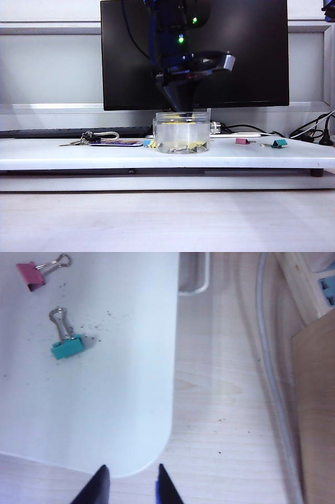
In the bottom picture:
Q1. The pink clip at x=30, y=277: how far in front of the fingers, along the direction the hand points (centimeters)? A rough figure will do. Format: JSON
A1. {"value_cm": 18}

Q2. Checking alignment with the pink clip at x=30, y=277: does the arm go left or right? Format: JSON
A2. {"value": "left"}

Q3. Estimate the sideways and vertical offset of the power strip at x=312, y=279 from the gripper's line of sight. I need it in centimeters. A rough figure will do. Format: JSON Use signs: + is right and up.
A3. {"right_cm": 18, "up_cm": 2}

